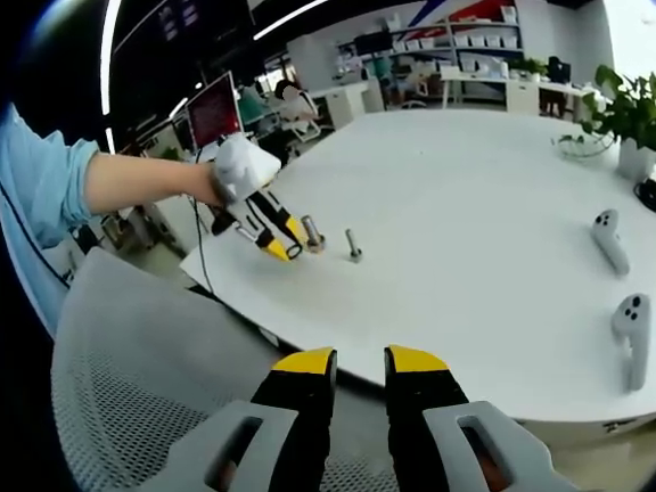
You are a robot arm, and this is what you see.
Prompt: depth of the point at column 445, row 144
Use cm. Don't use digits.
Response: sixty-two centimetres

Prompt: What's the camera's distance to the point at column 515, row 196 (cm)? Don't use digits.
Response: thirty-six centimetres

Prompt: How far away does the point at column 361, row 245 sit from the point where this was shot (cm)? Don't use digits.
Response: forty-one centimetres

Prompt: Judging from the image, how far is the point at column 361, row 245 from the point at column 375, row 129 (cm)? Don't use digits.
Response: seventy-two centimetres

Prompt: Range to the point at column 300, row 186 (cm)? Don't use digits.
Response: sixty-eight centimetres

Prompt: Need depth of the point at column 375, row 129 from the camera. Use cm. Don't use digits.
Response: ninety-two centimetres

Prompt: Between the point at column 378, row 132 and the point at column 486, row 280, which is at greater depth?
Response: the point at column 378, row 132

